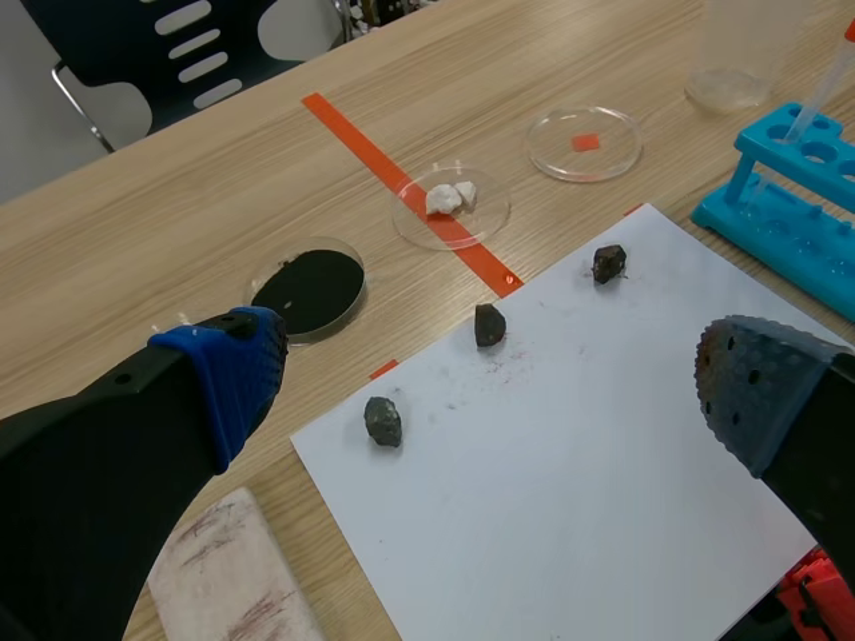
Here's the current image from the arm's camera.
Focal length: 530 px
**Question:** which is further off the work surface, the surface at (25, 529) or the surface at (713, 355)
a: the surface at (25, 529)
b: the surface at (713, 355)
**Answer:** a: the surface at (25, 529)

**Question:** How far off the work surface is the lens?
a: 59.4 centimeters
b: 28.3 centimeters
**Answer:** b: 28.3 centimeters

